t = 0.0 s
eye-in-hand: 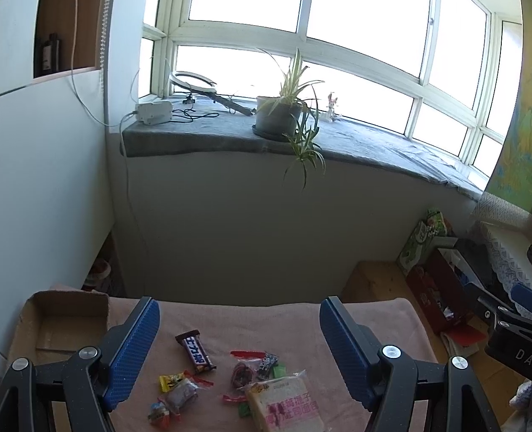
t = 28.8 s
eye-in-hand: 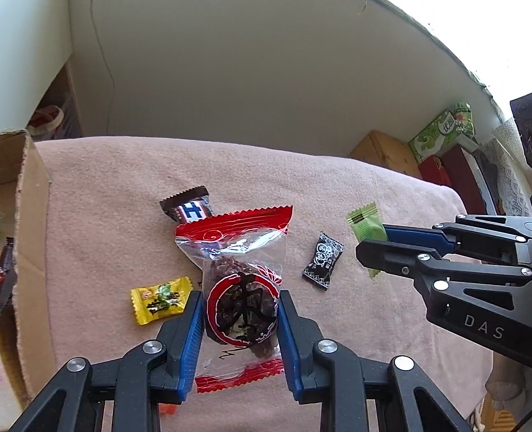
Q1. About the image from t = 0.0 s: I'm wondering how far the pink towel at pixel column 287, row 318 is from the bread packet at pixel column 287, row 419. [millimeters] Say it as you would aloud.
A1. two hundred nine millimetres

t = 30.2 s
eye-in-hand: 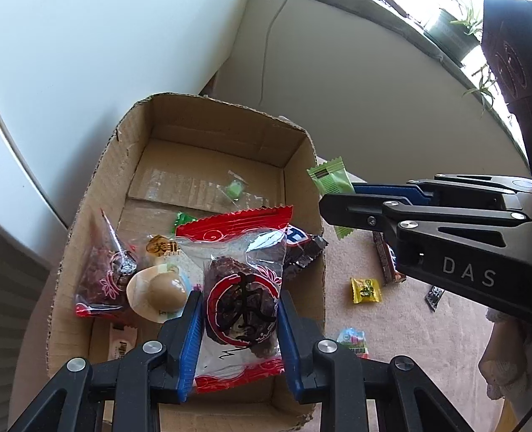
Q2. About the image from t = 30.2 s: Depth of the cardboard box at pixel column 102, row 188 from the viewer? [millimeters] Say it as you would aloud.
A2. one hundred sixty-two millimetres

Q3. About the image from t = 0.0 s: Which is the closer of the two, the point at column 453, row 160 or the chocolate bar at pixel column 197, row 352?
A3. the chocolate bar at pixel column 197, row 352

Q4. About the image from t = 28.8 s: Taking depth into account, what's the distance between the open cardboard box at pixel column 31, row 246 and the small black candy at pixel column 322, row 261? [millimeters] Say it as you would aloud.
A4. two hundred thirty-seven millimetres

